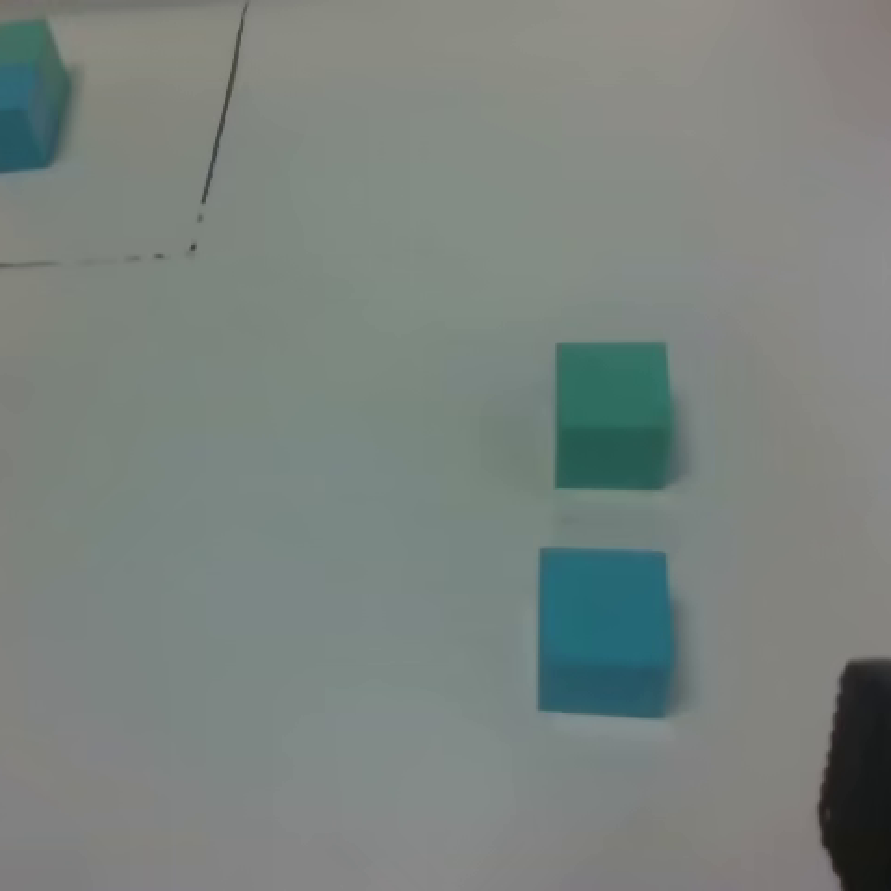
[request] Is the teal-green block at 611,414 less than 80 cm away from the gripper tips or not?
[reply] Yes
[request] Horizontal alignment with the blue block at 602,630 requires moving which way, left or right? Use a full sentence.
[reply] In the photo, the blue block at 602,630 is found to the right of the gripper.
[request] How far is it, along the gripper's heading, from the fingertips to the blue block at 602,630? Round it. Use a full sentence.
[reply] The along-axis distance from the fingertips to the blue block at 602,630 works out to 21 cm.
